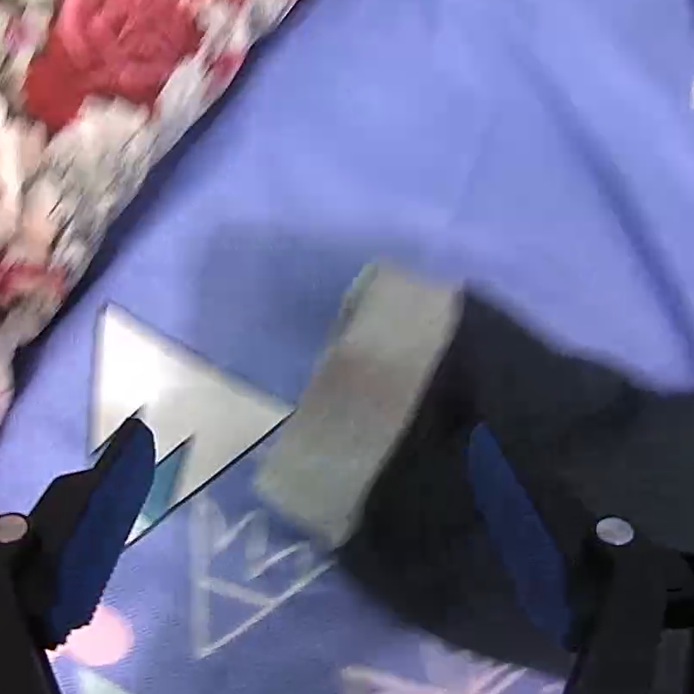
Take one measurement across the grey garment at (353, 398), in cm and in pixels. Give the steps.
Physical span ≈ 3.9 cm
Edge pixels: (311, 377), (407, 426)
Apparent span = √((407 − 311)² + (426 − 377)²) = 108 px
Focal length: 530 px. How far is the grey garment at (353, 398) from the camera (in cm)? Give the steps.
Distance from the camera = focal length × physical span ÷ apparent span = 530 × 3.9 ÷ 108 = 19.1 cm
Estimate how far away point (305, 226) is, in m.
0.248
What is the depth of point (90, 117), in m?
0.171
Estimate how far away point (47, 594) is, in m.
0.061
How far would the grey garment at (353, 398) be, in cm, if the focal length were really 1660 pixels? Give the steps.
Distance from the camera = focal length × physical span ÷ apparent span = 1660 × 3.9 ÷ 108 = 59.9 cm
